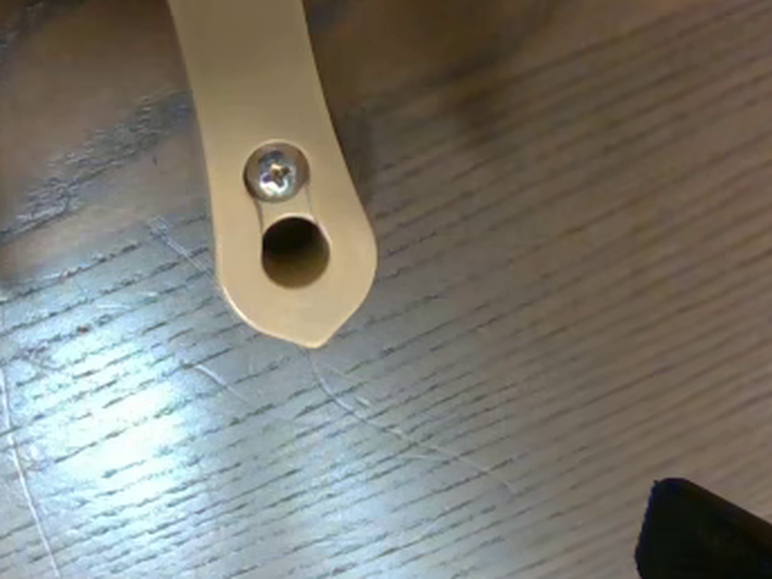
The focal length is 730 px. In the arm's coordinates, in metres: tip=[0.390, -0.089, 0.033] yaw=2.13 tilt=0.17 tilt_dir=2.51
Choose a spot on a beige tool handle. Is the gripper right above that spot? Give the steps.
Beige tool handle: at (297, 254)
Going straight down, the gripper lands at: (250, 377)
Error right in the image ≈ 0.007 m
Error up in the image ≈ 0.028 m
Image right, in the arm's axes = (cos(yaw), sin(yaw)) = (cos(2.13), sin(2.13)) = (-0.531, 0.848)
Image up, in the arm's axes = (-sin(yaw), cos(yaw)) = (-0.848, -0.531)
Move = error right × image right + error up × image up = 0.007 × (-0.531, 0.848) + 0.028 × (-0.848, -0.531) = (-0.027, -0.009) m
New position = tip + move = (0.390, -0.089) + (-0.027, -0.009) = (0.363, -0.098) m
Distance to move = √((-0.027)² + (-0.009)²) = 0.028 m
Lined up (within 0.02 m)? 0.028 ≥ 0.02, so no
